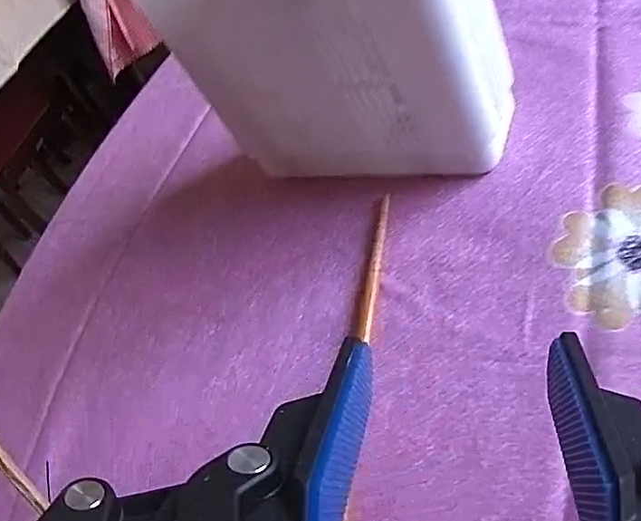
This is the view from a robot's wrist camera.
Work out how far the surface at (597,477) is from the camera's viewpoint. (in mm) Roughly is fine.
Roughly 73 mm.
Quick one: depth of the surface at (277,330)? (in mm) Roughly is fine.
Roughly 238 mm.
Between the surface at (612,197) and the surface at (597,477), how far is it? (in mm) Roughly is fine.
Roughly 153 mm.
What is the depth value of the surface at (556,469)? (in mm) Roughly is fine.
Roughly 151 mm.
